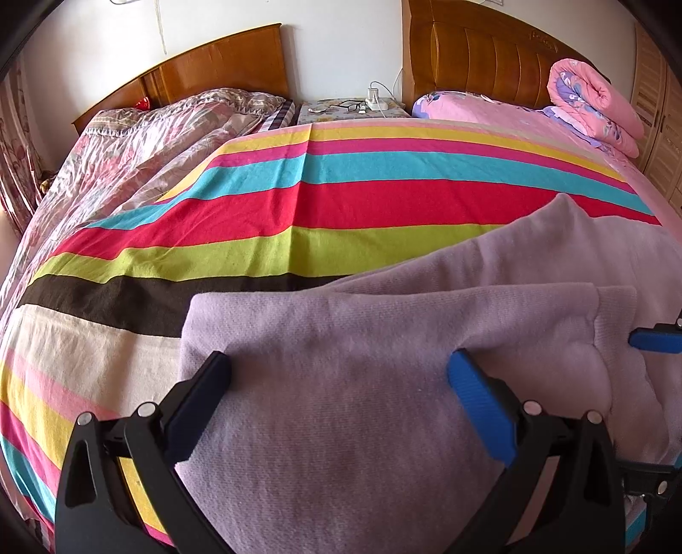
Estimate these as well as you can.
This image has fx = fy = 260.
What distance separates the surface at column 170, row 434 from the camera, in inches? 2
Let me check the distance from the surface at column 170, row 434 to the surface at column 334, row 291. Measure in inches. 4
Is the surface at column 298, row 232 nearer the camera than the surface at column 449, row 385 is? nope
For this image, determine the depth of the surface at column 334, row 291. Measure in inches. 5
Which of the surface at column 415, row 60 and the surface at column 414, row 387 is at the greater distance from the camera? surface at column 415, row 60
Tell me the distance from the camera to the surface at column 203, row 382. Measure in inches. 3
